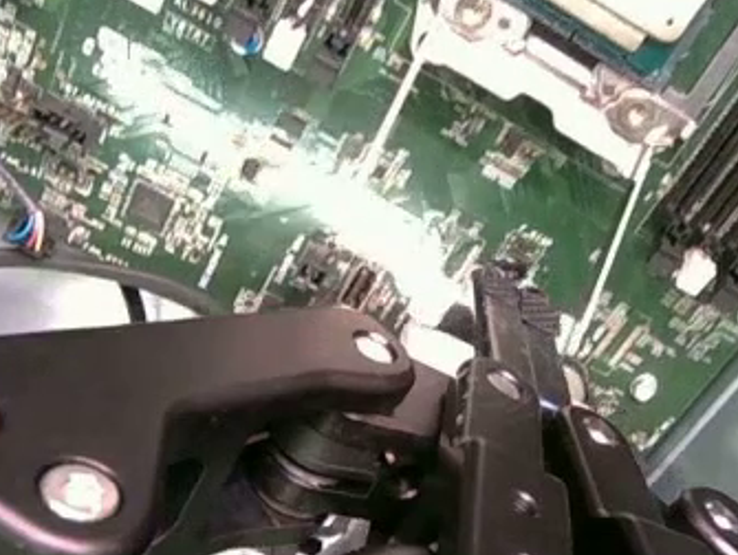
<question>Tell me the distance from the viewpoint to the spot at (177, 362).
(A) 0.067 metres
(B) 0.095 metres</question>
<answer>B</answer>
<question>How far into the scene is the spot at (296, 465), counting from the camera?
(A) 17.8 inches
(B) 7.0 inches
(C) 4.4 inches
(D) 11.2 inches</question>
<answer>C</answer>
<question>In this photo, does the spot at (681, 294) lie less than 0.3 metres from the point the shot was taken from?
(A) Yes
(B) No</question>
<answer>A</answer>
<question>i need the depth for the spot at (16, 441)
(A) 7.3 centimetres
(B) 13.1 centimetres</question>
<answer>A</answer>
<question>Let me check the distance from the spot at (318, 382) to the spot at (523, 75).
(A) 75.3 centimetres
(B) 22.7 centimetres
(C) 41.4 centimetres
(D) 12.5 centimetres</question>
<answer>D</answer>
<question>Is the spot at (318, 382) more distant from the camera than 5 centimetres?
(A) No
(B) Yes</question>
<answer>B</answer>
